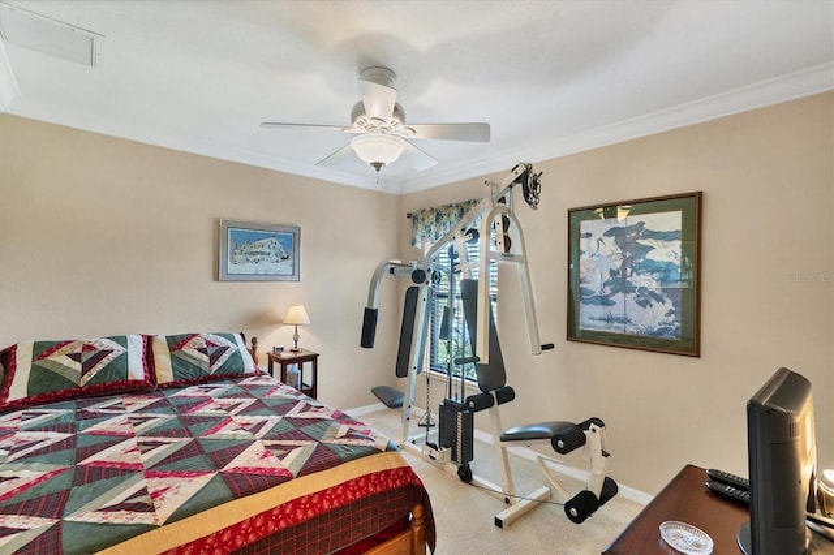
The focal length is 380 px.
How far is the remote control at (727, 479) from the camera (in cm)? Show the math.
Edges: (706, 472), (749, 486)
Physical size parallel to the image plane ≈ 15.0 cm
Size in the image = √((749 − 706)² + (486 − 472)²) = 45 px
Distance from the camera = focal length × physical size / size in the image = 380 × 15.0 / 45 = 126.7 cm
